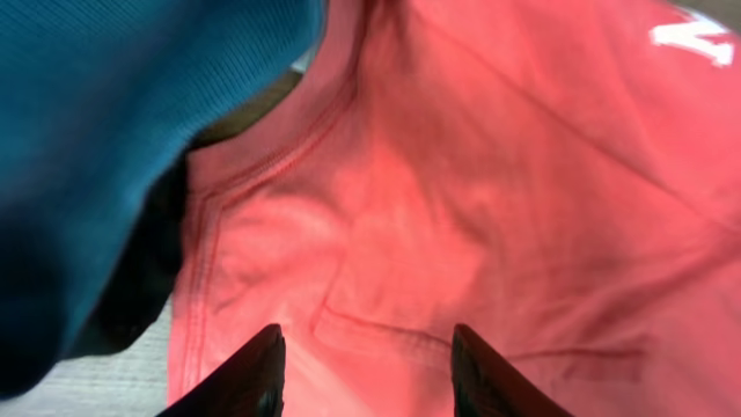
Prompt: Is the blue garment located at (127, 70) closer to the image's left edge than to its right edge?
Response: Yes

Prompt: Suppose the picture is rotated 270 degrees counterclockwise. Is the red cloth located at (482, 181) then in the bottom or top half?
Response: Bottom

Prompt: Of the two upright gridlines in a rule-of-thirds overlay, which one, right or left, is closer to the blue garment located at (127, 70)?
Response: Left

